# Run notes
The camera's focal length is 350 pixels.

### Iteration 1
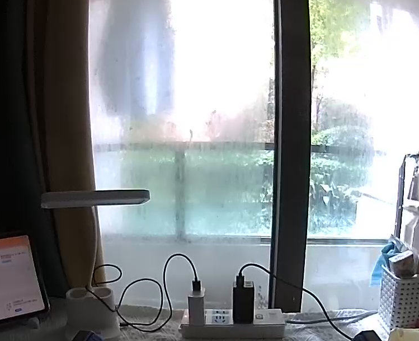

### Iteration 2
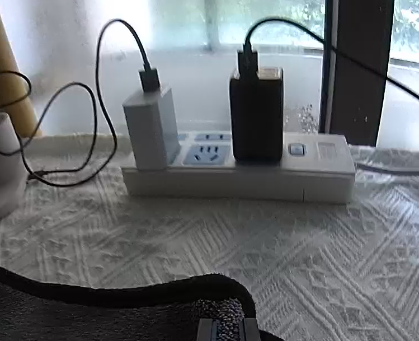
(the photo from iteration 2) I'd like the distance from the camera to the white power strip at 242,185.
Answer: 26.4cm
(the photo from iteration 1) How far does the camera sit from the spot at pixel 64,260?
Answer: 66.1cm
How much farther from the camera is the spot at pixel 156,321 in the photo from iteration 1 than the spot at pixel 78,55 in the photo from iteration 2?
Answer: 15.9cm
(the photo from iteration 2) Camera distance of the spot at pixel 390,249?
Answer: 20.6cm
